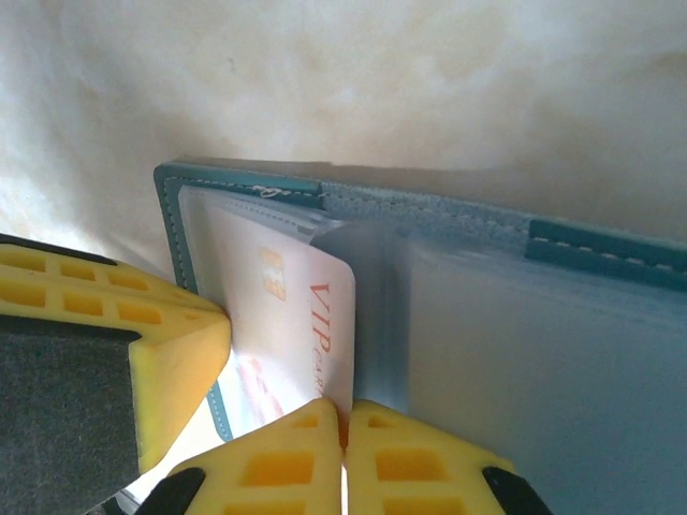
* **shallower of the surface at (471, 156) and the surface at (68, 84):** the surface at (471, 156)
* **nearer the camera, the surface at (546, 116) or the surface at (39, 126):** the surface at (546, 116)
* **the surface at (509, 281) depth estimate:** 0.066 metres
